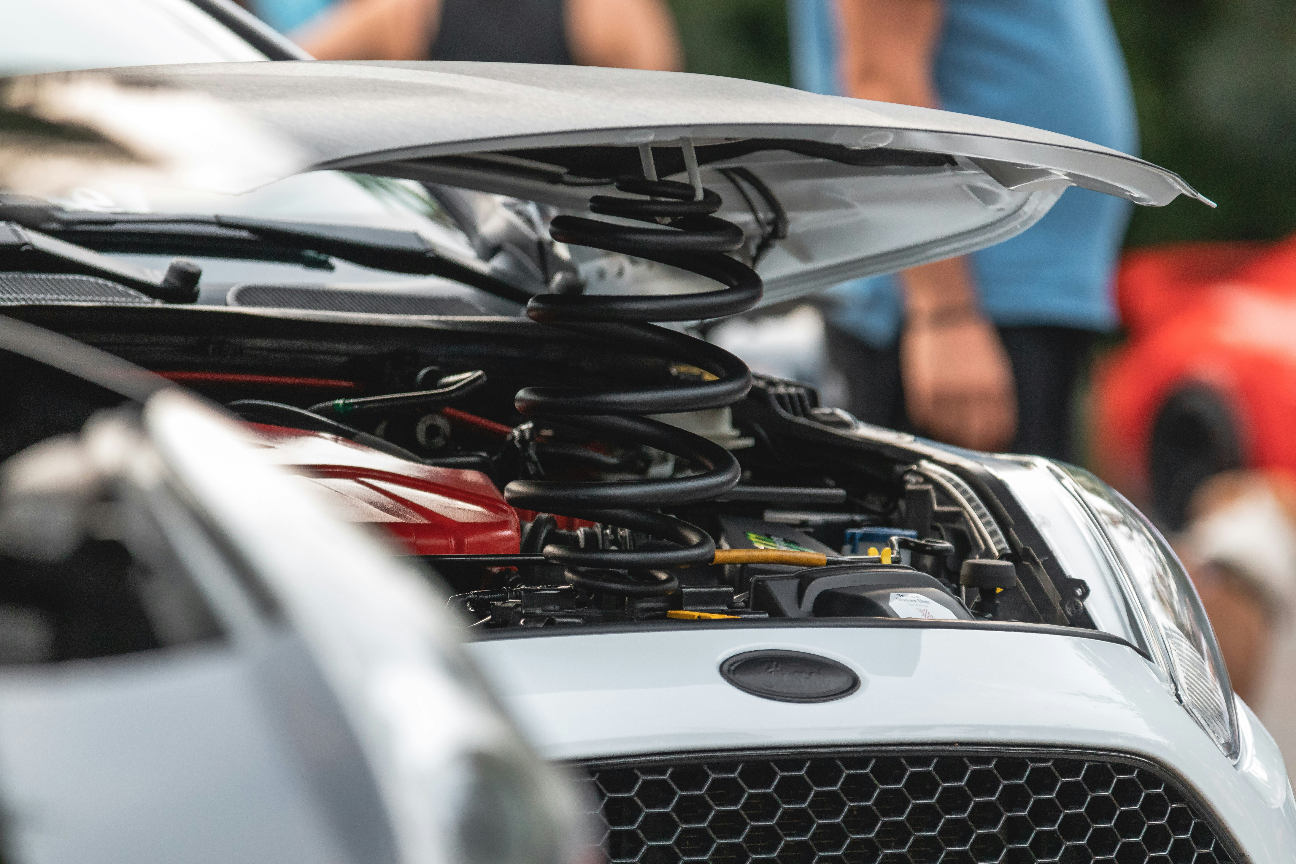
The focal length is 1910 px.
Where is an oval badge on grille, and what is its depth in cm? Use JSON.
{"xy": [789, 676], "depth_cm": 146.5}
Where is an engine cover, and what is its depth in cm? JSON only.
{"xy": [398, 494], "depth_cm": 165.5}
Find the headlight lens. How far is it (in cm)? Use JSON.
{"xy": [1161, 604], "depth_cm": 170.4}
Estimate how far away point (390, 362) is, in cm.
197.4
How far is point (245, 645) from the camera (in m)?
1.048
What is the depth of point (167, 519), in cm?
109.6
